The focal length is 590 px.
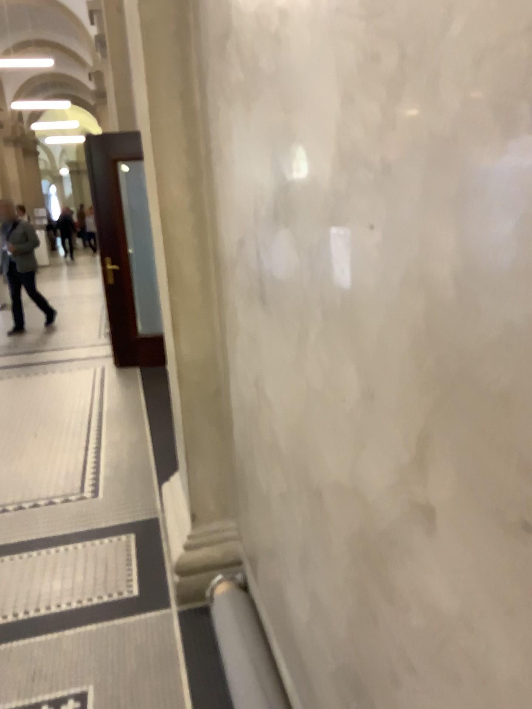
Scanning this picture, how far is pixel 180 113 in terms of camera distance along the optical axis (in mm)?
1976

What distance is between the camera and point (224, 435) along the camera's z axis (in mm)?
2232

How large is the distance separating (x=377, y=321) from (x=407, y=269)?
4.6 inches

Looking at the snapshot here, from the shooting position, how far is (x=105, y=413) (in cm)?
453

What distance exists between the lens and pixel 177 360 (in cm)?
215

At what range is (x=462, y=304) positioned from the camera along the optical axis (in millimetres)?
588

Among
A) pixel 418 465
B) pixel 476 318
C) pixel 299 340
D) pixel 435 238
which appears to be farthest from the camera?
pixel 299 340

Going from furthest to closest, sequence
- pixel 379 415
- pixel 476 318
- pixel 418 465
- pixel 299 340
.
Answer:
pixel 299 340 → pixel 379 415 → pixel 418 465 → pixel 476 318

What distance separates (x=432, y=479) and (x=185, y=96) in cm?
170

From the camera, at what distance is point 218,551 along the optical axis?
230 centimetres

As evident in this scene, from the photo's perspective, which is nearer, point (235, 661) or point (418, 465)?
point (418, 465)

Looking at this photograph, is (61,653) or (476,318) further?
(61,653)

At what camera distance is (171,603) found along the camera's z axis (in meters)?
2.28

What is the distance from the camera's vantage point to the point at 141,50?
1926 mm

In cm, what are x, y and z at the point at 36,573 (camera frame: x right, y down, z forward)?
(-100, 96, 255)

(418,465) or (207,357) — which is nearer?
(418,465)

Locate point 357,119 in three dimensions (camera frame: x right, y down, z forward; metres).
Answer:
(0.12, -0.31, 0.78)

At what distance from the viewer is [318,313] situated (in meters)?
1.02

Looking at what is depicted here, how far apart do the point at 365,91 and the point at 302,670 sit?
133 centimetres

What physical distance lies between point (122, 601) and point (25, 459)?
1.75m

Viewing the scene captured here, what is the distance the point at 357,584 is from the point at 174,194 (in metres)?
1.48

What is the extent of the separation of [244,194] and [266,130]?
10.7 inches

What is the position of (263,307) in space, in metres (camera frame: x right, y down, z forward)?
(-0.01, -0.11, 1.40)
